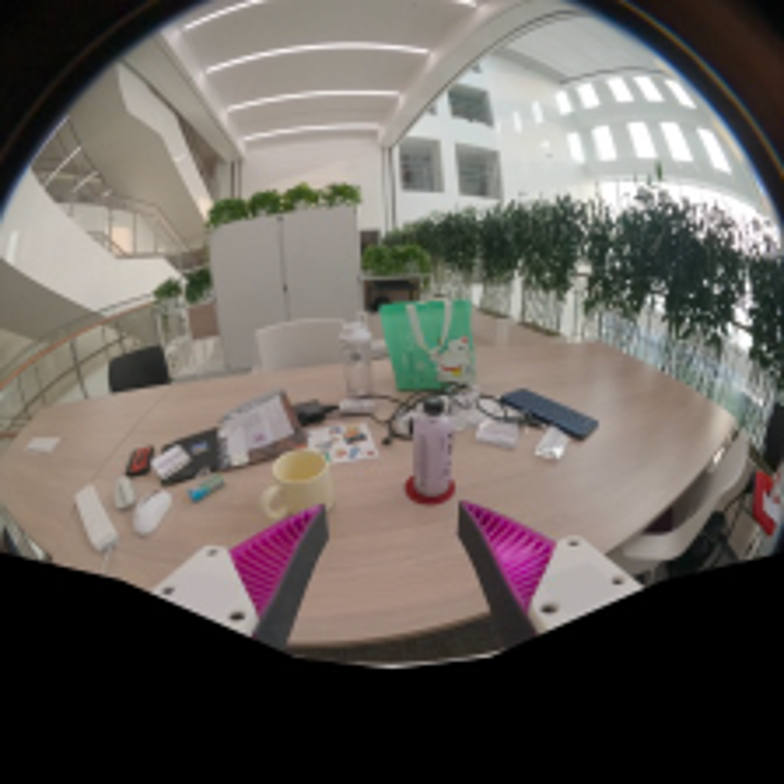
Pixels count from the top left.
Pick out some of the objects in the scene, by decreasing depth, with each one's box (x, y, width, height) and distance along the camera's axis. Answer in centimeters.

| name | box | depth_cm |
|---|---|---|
| green tote bag | [382, 301, 94, 91] | 86.3 |
| black cable | [382, 385, 87, 59] | 84.4 |
| clear plastic bottle | [340, 312, 34, 87] | 79.9 |
| black cable | [476, 396, 70, 31] | 72.1 |
| dark blue keyboard | [500, 388, 98, 50] | 71.9 |
| open notebook | [217, 392, 91, 77] | 69.3 |
| sticker sheet | [308, 424, 70, 38] | 67.2 |
| yellow mug | [259, 448, 73, 74] | 52.5 |
| blue marker | [189, 476, 35, 24] | 50.4 |
| purple bottle | [413, 399, 42, 98] | 46.3 |

